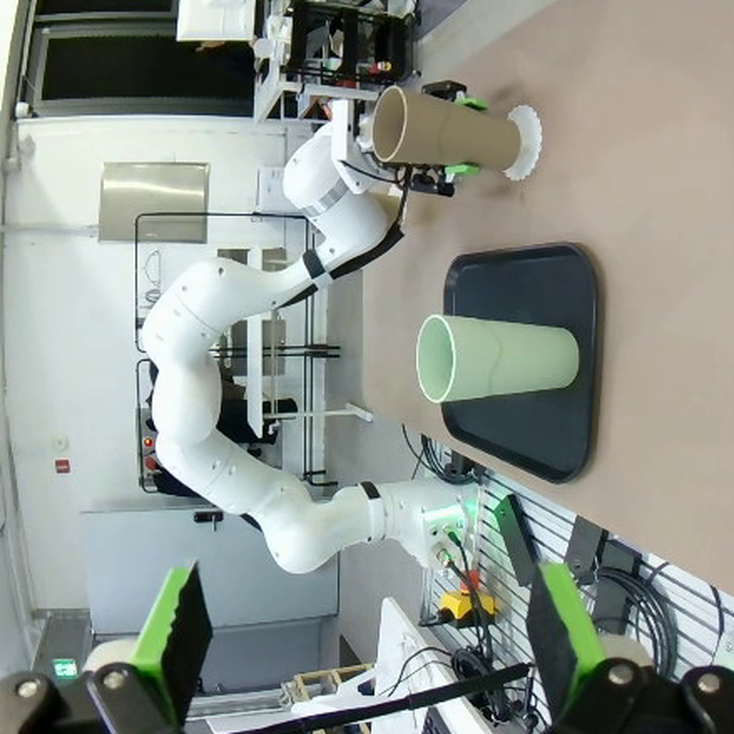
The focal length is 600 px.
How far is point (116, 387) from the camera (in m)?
4.29
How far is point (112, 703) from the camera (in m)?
0.08
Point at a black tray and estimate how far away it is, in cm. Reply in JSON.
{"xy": [544, 285], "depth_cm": 65.2}
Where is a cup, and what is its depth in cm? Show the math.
Position in the image: (470, 356)
Edges: (498, 321), (498, 393)
Apparent span = 393 - 321 = 72 px
Physical span ≈ 7.2 cm
Depth = focal length × physical span / apparent span = 600 × 7.2 / 72 = 60.0 cm
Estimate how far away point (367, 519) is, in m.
1.10
